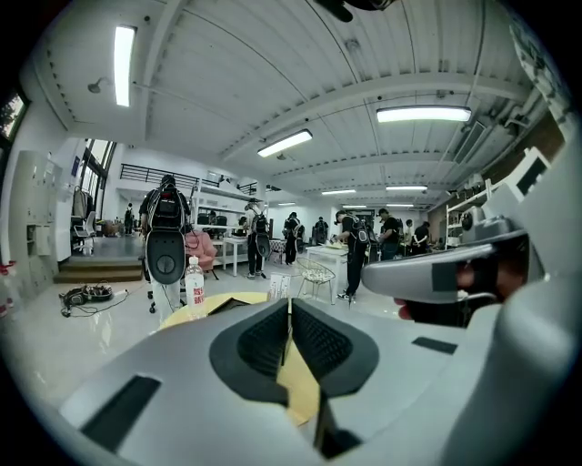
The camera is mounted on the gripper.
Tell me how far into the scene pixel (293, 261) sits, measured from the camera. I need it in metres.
About 3.90 metres
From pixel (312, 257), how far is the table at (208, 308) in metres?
About 1.82 metres
